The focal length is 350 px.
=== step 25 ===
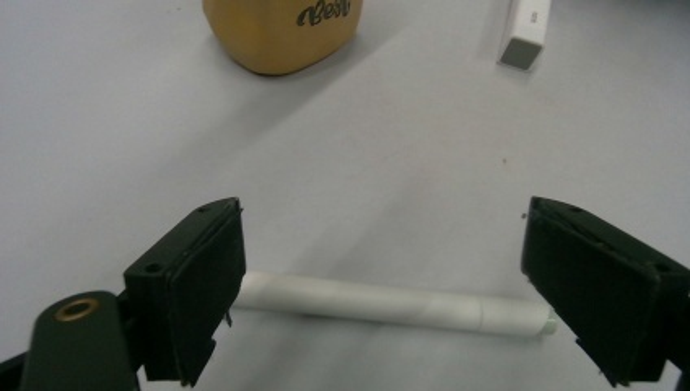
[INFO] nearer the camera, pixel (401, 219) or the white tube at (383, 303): The white tube at (383, 303)
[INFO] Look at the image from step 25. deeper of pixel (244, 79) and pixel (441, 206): Pixel (244, 79)
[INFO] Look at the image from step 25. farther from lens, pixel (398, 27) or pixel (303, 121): Pixel (398, 27)
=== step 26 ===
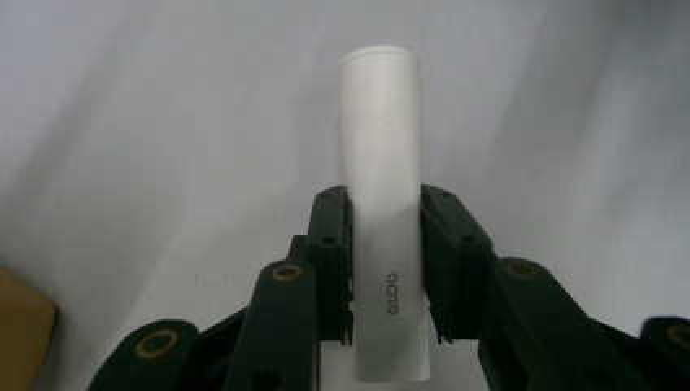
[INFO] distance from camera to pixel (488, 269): 7 centimetres
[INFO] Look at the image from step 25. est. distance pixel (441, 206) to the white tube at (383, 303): 6 centimetres
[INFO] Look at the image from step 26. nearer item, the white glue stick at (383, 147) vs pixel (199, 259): The white glue stick at (383, 147)
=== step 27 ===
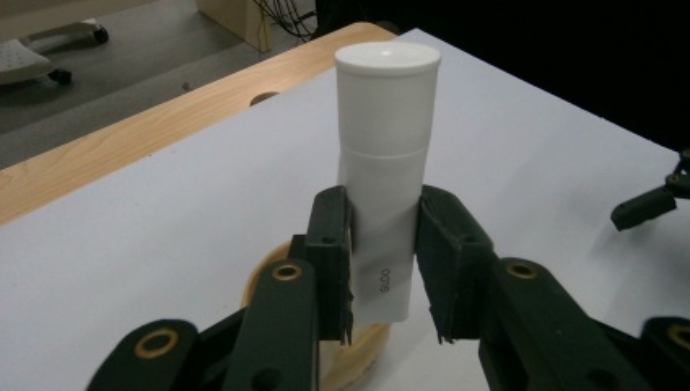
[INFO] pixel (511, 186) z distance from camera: 33 centimetres
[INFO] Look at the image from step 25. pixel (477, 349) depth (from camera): 13 centimetres
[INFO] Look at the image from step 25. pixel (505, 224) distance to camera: 15 centimetres
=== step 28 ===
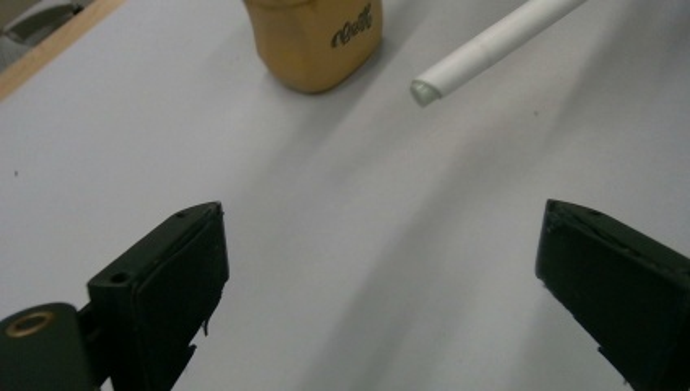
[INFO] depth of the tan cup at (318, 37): 19 centimetres
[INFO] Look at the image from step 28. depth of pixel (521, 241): 16 centimetres
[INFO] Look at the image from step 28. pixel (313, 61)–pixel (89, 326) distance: 18 centimetres
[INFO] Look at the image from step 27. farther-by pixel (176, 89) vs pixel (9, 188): 111 centimetres
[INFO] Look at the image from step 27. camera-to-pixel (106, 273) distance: 25 centimetres
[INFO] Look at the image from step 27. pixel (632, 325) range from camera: 25 centimetres
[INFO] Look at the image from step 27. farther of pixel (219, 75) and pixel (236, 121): Pixel (219, 75)
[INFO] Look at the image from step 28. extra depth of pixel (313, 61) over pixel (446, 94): 7 centimetres
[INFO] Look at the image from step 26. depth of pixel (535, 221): 12 centimetres
